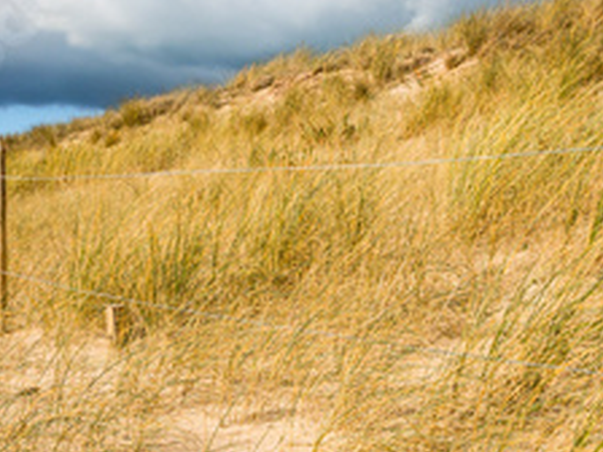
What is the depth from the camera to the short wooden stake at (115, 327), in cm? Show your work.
Edges: (116, 302), (118, 346)
Physical size parallel to the image plane: about 26.0 cm
Apparent size = sqrt((118 - 116)^2 + (346 - 302)^2) = 44 px
Focal length: about 680 px
Depth = focal length * physical size / apparent size = 680 * 26.0 / 44 = 401.8 cm
